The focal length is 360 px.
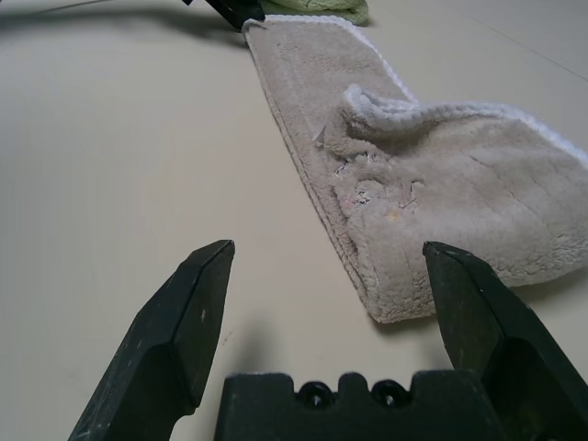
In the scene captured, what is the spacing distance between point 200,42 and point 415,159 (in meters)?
0.245

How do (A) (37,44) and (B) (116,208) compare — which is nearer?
(B) (116,208)

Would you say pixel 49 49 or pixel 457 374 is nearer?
pixel 457 374

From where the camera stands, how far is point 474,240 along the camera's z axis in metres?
0.145

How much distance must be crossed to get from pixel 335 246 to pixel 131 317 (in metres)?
0.093

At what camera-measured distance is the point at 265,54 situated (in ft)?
1.026

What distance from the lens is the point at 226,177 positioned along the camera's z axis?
0.658ft

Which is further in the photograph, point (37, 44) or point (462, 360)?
point (37, 44)

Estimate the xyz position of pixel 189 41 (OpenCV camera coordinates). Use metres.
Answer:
(-0.092, -0.166, 0.327)

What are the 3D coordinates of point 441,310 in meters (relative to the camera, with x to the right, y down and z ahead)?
(0.044, 0.026, 0.105)

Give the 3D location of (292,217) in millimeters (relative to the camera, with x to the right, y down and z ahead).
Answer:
(1, -2, 186)

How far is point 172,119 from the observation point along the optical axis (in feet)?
0.767

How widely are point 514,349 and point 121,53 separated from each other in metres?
0.333

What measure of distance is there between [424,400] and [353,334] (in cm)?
8.5

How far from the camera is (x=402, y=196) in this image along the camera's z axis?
0.167 meters

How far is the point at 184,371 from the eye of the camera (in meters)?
0.078

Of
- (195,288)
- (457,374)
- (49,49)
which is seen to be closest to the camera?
(457,374)

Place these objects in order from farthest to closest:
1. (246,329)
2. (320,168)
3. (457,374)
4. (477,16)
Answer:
(477,16)
(320,168)
(246,329)
(457,374)

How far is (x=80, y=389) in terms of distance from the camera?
4.60 inches

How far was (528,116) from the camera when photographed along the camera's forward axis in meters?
0.196

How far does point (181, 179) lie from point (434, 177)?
13.1 centimetres

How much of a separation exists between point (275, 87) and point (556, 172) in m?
0.192

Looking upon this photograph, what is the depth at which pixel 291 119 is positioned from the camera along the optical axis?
245mm
